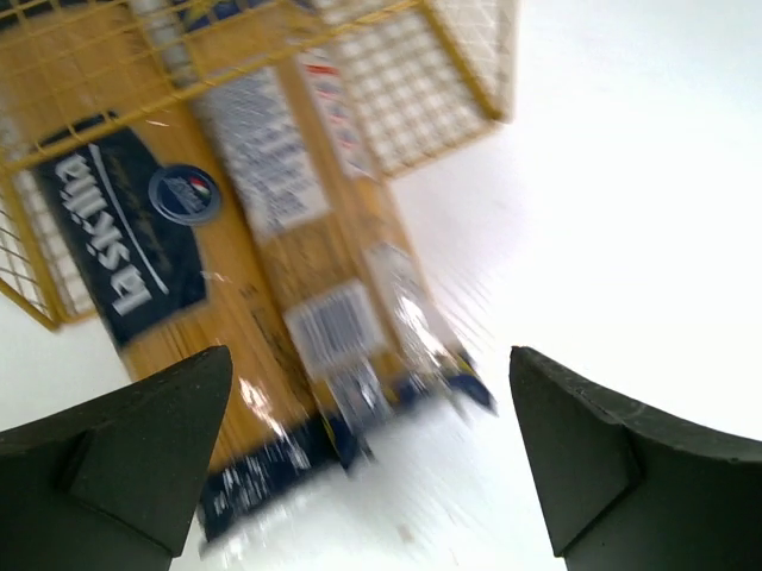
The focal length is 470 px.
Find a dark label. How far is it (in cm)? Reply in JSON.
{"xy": [136, 258], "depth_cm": 20.2}
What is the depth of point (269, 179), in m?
0.21
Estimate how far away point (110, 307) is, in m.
0.20
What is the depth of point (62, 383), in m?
0.22
